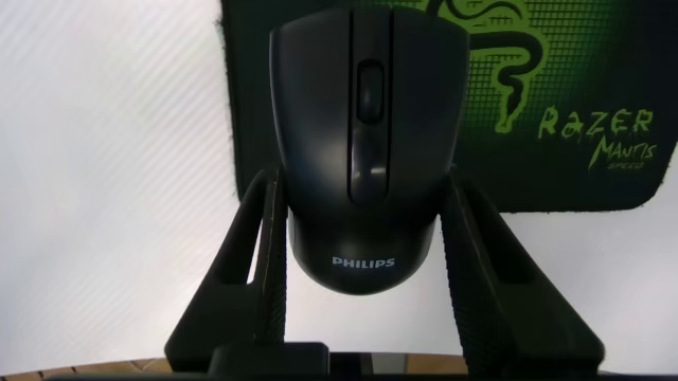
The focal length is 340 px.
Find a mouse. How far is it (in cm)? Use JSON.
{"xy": [368, 65], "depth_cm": 9.2}
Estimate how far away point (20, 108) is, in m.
0.182
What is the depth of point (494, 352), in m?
0.073
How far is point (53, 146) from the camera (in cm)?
19.1
